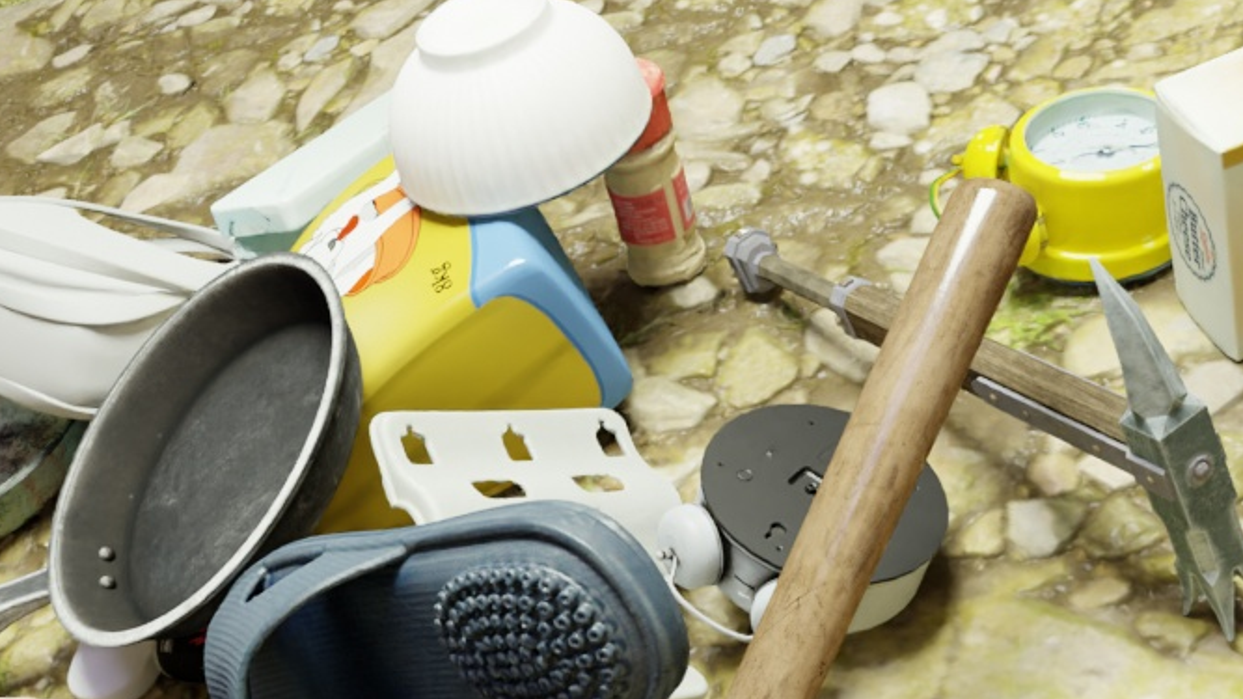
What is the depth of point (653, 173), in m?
0.796
